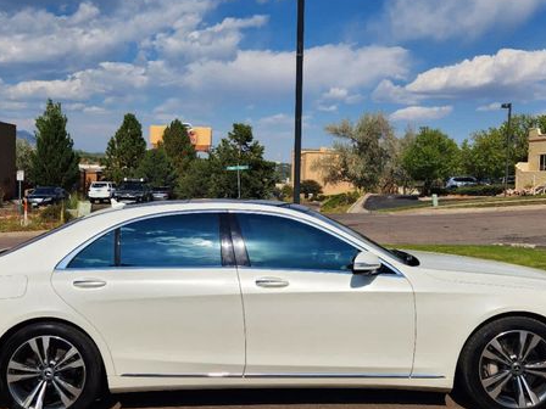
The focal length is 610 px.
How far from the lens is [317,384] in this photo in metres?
4.14

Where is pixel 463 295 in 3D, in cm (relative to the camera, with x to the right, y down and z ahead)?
(130, 62, 417)

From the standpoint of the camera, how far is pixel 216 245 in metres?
4.23

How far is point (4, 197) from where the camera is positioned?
2078 inches

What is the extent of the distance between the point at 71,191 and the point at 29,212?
21.1 m

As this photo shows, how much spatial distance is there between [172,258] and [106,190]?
39.8 meters

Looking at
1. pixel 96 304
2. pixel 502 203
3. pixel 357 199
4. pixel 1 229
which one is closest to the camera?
pixel 96 304

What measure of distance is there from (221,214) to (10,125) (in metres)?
58.8

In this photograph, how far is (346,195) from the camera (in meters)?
47.7

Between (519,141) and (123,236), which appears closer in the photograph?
(123,236)

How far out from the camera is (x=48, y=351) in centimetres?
407

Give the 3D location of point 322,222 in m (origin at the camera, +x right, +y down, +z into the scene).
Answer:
(0.35, 0.13, 4.33)

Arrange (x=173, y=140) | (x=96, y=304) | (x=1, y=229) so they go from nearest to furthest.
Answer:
(x=96, y=304)
(x=1, y=229)
(x=173, y=140)

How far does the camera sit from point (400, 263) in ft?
14.0

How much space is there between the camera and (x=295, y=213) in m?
4.35

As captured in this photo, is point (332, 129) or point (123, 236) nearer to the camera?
point (123, 236)

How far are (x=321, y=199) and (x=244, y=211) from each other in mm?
59101

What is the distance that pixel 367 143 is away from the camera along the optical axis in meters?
54.5

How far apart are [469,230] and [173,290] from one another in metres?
16.5

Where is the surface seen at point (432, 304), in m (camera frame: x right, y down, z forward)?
(1.08, 0.68, 4.14)

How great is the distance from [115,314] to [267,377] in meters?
1.11

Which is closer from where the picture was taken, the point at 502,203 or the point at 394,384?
the point at 394,384

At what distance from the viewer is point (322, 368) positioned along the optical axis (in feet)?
13.5
